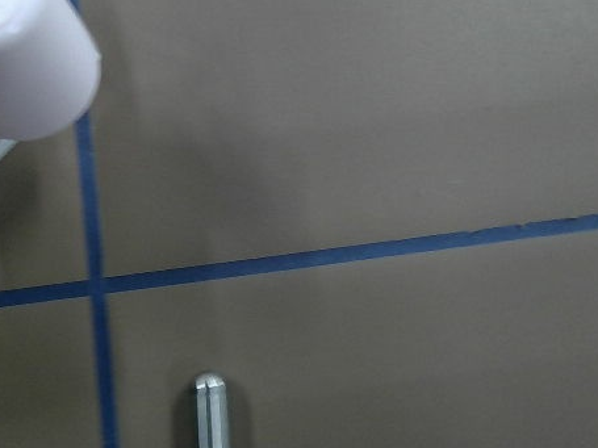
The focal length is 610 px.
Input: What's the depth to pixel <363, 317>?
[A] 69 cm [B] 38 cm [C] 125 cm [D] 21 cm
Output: B
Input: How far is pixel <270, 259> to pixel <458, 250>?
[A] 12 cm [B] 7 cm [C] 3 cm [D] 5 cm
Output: A
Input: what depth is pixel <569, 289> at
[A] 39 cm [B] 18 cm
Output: A
